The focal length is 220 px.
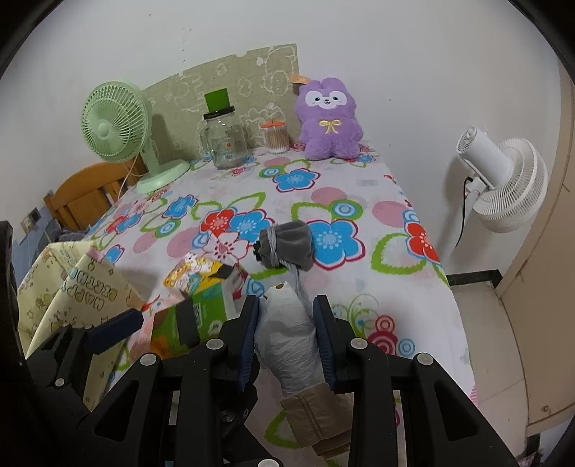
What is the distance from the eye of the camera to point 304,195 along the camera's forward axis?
1.093 ft

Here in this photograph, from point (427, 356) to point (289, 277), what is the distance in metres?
0.16

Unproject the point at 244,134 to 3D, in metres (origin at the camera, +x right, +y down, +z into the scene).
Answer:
(-0.113, -0.311, 0.553)

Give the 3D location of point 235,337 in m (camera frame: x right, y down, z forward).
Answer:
(-0.021, 0.037, 0.084)

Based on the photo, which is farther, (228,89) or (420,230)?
(228,89)

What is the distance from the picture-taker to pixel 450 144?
18.68 inches

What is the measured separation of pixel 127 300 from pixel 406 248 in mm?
313

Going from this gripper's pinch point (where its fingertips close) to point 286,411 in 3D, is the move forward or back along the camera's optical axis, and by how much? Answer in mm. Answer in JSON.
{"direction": "back", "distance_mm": 43}

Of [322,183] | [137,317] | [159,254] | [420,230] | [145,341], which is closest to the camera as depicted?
[137,317]

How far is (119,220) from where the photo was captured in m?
0.41

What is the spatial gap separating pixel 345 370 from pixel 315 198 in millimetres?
281

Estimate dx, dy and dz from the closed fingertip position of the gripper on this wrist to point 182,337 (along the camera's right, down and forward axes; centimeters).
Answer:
(-7.4, 2.8, 0.6)

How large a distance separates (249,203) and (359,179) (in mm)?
191

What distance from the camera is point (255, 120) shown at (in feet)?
1.72

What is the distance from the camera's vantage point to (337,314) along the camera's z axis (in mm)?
182

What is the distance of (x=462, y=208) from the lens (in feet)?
1.49

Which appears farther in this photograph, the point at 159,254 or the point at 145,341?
the point at 159,254

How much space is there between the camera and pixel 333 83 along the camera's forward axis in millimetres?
409

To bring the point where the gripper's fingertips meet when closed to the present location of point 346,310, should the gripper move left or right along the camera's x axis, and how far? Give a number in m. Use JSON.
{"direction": "right", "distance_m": 0.053}

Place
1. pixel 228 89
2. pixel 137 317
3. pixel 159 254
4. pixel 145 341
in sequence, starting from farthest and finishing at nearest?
pixel 228 89 > pixel 159 254 > pixel 145 341 > pixel 137 317

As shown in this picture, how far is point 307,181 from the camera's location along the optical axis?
36.7 centimetres

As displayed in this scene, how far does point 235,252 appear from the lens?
0.26m

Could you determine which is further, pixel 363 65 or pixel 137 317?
pixel 363 65

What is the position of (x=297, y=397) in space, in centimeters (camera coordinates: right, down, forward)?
(0.6, 7.2, 8.7)

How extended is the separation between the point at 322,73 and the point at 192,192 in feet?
1.39

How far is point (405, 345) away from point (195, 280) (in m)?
0.20

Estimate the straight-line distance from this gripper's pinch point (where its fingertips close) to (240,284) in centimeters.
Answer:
10.2
